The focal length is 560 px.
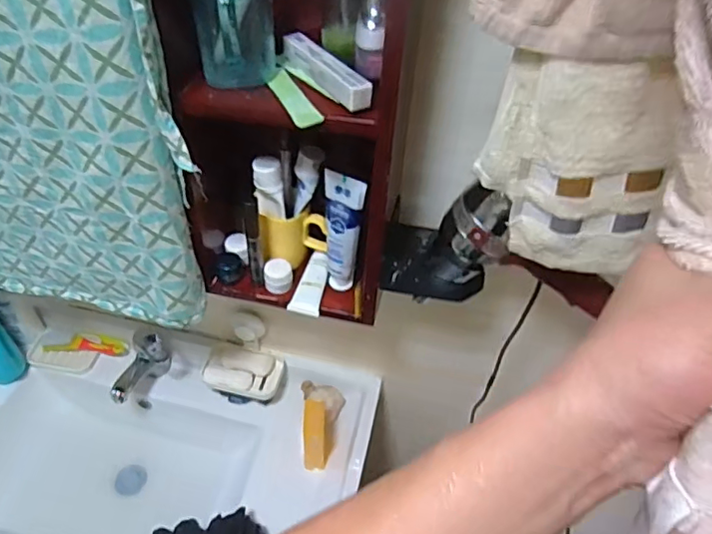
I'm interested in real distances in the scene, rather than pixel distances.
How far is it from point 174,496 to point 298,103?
78.5 centimetres

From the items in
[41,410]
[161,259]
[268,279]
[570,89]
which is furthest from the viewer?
[41,410]

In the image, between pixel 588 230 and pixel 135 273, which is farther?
pixel 135 273

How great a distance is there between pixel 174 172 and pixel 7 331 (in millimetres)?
595

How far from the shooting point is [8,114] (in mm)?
523

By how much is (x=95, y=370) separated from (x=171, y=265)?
1.664 feet

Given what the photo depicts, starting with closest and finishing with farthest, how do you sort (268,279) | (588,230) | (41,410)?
1. (588,230)
2. (268,279)
3. (41,410)

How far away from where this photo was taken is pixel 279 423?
0.95 m

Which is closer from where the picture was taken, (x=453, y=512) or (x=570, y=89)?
(x=453, y=512)

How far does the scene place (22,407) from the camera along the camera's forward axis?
92.5 cm

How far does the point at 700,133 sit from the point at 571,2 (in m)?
0.17

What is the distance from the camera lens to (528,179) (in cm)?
47.8

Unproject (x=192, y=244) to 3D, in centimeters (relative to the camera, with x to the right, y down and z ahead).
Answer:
(-19.9, -2.8, 65.0)

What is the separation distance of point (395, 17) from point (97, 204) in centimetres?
35.6

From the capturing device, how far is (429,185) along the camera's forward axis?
668 millimetres

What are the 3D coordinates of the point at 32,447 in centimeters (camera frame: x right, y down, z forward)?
(-57.9, 32.4, 91.9)

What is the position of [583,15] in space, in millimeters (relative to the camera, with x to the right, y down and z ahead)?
(138, -156, 376)

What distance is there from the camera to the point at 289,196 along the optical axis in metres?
0.69

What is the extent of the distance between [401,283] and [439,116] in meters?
0.19

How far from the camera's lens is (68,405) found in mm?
961

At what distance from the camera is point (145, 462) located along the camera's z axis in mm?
982

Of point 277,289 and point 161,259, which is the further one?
point 277,289

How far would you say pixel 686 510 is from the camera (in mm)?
238
